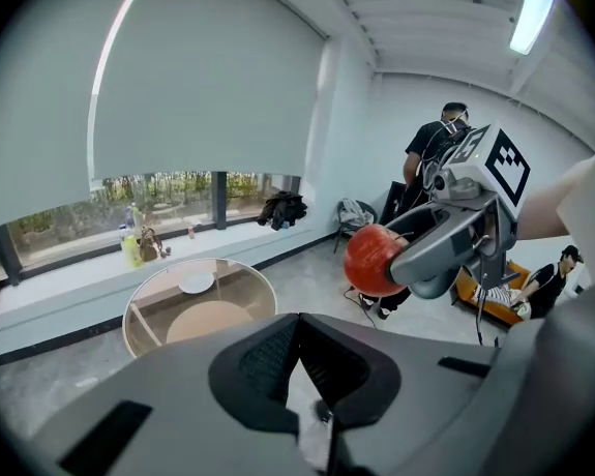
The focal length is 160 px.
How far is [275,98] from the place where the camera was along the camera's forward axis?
118.1 centimetres

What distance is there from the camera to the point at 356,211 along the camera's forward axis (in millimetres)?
2335

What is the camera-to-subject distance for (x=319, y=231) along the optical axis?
91.16 inches

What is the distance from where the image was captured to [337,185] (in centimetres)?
221.2

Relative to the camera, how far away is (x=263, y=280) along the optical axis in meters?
0.780

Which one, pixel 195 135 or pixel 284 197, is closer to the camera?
pixel 195 135

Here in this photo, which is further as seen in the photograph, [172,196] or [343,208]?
[343,208]

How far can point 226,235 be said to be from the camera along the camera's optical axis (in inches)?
52.41

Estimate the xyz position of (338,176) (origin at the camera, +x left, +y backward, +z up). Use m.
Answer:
(-0.593, -2.121, 0.889)

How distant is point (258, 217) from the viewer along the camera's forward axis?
5.582 feet

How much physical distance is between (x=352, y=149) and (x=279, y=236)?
173.0 centimetres

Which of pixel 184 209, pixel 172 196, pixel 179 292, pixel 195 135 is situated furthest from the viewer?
pixel 184 209

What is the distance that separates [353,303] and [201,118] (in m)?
2.017

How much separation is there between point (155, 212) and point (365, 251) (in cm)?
154.3

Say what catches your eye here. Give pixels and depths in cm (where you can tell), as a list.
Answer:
- apple (370, 261): 12.4 cm
- person (430, 157)

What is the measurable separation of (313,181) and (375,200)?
1.253 meters

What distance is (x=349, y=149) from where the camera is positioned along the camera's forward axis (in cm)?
205.6

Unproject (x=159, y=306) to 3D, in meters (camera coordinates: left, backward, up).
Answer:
(0.591, -0.512, -0.294)
